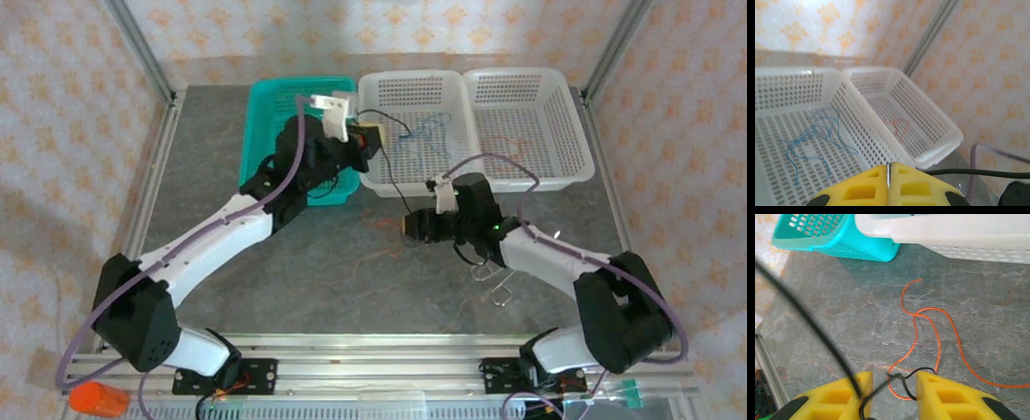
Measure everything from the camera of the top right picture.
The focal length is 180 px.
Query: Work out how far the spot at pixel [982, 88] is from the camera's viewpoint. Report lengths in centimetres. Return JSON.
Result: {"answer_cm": 63.3}
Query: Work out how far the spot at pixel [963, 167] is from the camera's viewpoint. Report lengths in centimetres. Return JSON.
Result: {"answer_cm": 60.2}
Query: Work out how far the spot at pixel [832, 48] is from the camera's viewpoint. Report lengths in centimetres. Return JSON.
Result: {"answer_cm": 51.9}
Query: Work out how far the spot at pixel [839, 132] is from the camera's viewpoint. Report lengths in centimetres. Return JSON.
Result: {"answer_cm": 45.7}
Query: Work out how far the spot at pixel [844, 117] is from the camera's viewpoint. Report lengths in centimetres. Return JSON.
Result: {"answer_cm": 46.3}
